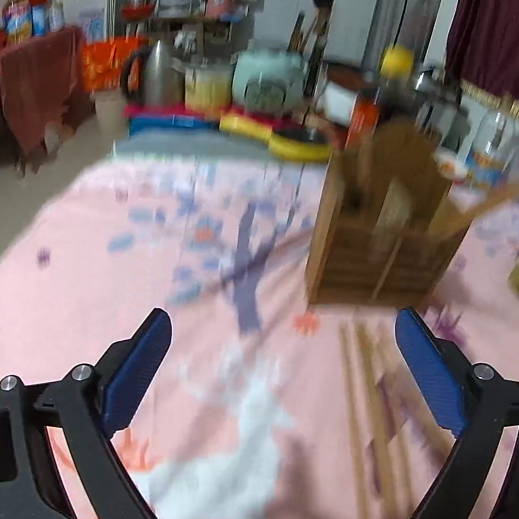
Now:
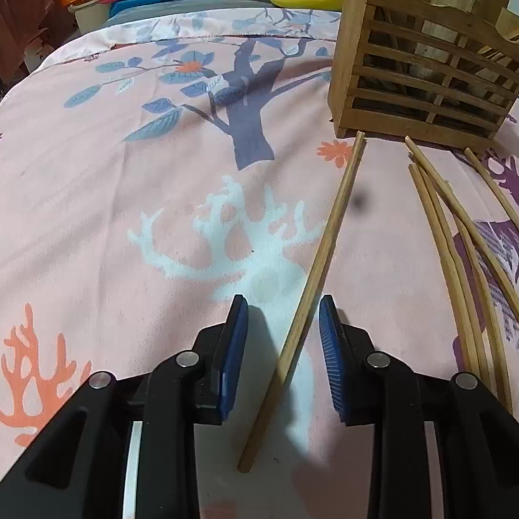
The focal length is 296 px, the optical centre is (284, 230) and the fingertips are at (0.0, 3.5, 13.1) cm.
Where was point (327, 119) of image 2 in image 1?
[301, 296]
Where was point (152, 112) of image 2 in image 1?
[180, 276]
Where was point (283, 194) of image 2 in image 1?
[267, 353]
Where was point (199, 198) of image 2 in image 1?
[216, 351]
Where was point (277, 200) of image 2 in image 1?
[263, 357]
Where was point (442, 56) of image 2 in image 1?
[385, 249]
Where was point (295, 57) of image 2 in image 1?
[283, 233]
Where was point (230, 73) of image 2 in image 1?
[235, 249]
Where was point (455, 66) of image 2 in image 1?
[395, 254]
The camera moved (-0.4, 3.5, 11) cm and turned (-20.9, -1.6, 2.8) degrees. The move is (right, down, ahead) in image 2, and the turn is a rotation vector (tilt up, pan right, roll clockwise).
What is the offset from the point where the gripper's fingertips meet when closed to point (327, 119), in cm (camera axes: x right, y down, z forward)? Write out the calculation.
Match in image 1: (301, 296)
Lens distortion: too large to triangulate
Estimated depth ≈ 21.3 cm
Right of the camera ≈ 3.2 cm
Down from the camera ≈ -8.5 cm
From the fingertips = (right, down, depth) - fingertips = (3.2, -8.5, 21.3) - (0.0, 3.5, 13.1) = (3.2, -12.0, 8.2) cm
Between the fingers? no
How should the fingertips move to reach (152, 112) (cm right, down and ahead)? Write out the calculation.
Match in image 1: (180, 276)
Lens distortion: too large to triangulate
Estimated depth ≈ 19.5 cm
Right of the camera ≈ -10.0 cm
Down from the camera ≈ -8.9 cm
From the fingertips = (right, down, depth) - fingertips = (-10.0, -8.9, 19.5) - (0.0, 3.5, 13.1) = (-10.0, -12.4, 6.4) cm
Between the fingers? no
